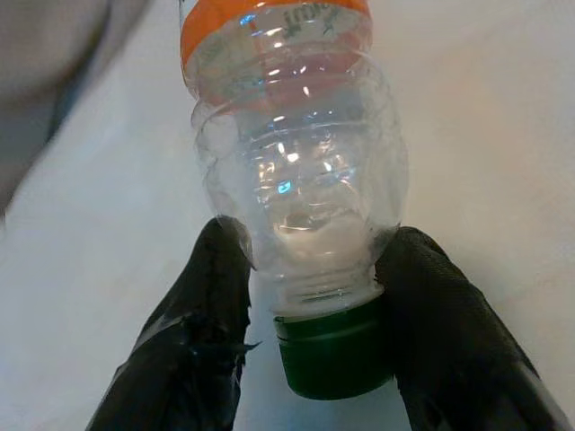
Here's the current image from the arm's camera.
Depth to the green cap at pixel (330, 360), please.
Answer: 3.0 in
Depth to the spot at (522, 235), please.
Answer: 3.8 in
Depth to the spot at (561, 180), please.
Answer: 3.9 in
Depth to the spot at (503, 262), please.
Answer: 3.6 in
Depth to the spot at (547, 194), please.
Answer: 3.9 in
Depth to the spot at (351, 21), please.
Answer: 3.6 in
